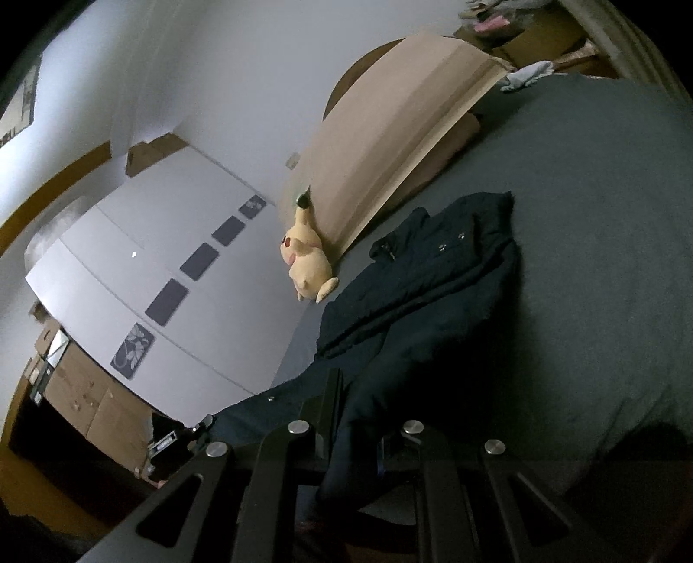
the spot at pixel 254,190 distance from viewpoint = 240 centimeters
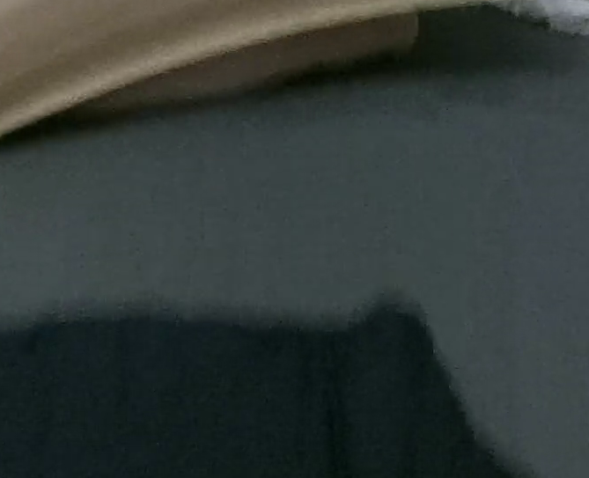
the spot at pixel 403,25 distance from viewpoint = 71 centimeters
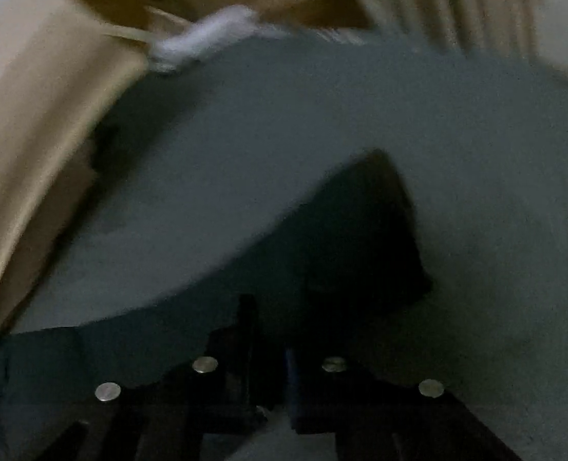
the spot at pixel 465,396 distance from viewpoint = 15 centimeters
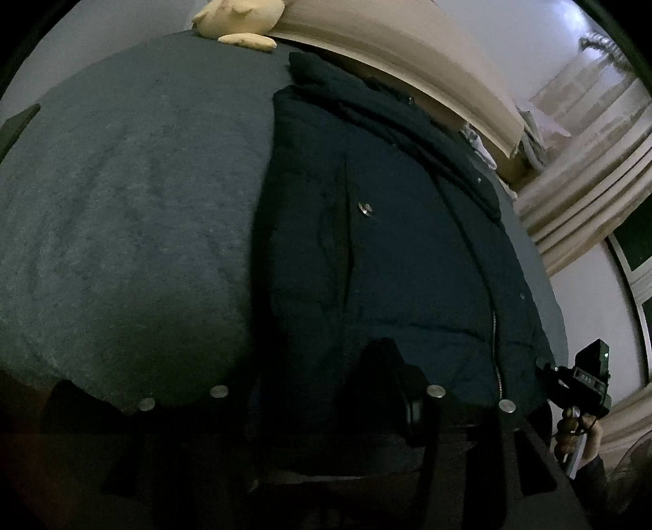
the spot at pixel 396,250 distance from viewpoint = 20 centimeters
